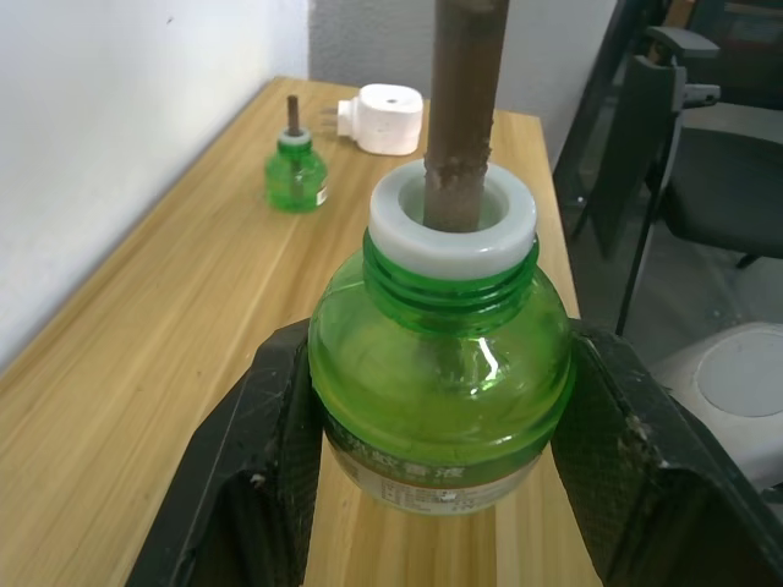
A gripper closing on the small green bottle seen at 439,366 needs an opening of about 41 mm.
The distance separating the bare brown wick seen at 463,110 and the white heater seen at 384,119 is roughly 364 mm.
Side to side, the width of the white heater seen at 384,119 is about 73 mm.
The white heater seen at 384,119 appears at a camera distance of 399 mm.
